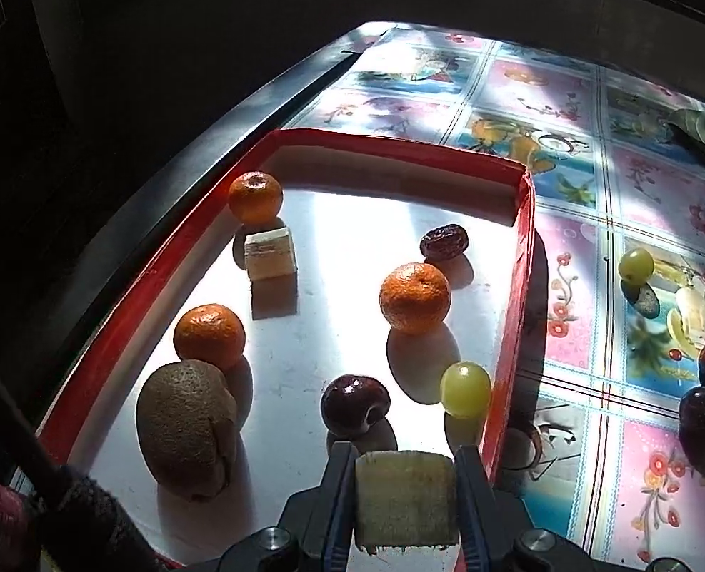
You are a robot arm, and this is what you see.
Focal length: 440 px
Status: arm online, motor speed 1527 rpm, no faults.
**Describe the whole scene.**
A gripper holds a pale chunk over a white tray with a red rim, which contains small oranges, a brown kiwi, a dark cherry, a green grape, a date and another pale chunk. The tray sits on a table with a colorful patterned cover, where more fruit lies to the right. Bright light casts strong shadows, and the background is dark.

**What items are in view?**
Small oranges, grapes, a kiwi, a date, dark cherries, pale chunks, a tray

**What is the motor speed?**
1527 rpm

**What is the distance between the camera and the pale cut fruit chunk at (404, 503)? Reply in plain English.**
The pale cut fruit chunk at (404, 503) appears at a camera distance of 3.8 in.

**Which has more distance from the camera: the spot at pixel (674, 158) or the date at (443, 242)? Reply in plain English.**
Out of the date at (443, 242) and the spot at pixel (674, 158), the one further from the camera is the spot at pixel (674, 158).

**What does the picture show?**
A gripper holding a pale chunk above a red-rimmed white tray of assorted fruit on a patterned tablecloth.

